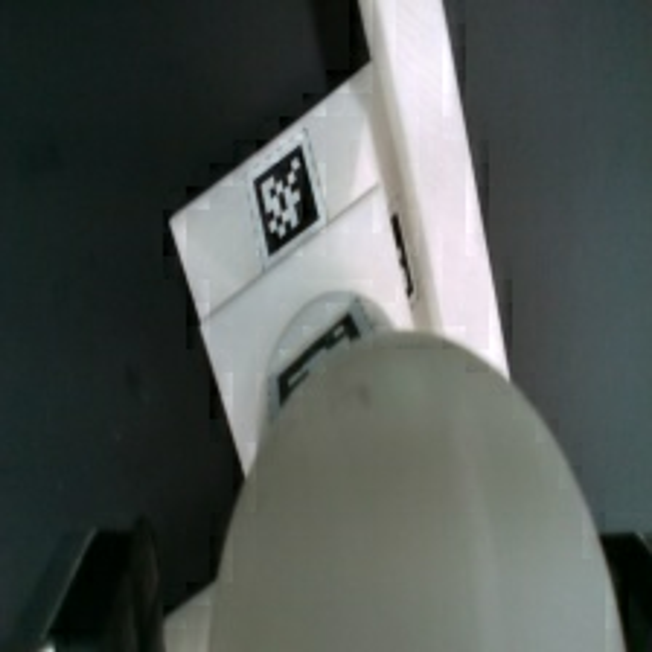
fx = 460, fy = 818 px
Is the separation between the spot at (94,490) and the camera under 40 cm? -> yep
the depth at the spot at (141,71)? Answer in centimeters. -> 17.5
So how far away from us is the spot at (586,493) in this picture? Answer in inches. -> 8.8
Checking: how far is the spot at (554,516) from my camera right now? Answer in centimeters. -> 6.6
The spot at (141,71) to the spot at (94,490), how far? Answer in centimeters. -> 10.1
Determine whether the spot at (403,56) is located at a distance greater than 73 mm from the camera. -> yep
